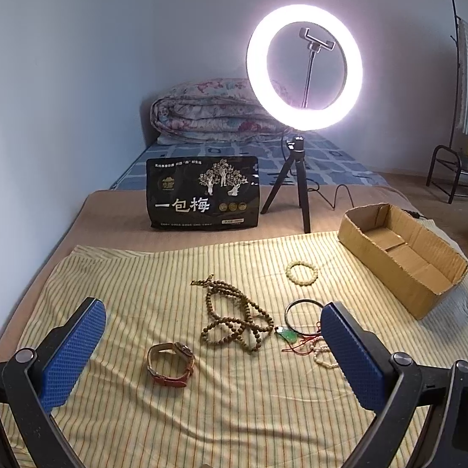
**Question:** Can you estimate how wide the black snack bag actually is?
[A] 10.9 cm
[B] 15.2 cm
**Answer:** B

**Question:** What's the overall length of the black snack bag?
[A] 9.9 cm
[B] 23.3 cm
[C] 15.2 cm
[D] 35.8 cm
**Answer:** B

**Question:** Please tell me the depth of the striped yellow cloth as seen from the camera.
[A] 44.1 cm
[B] 88.1 cm
[C] 22.1 cm
[D] 11.1 cm
**Answer:** C

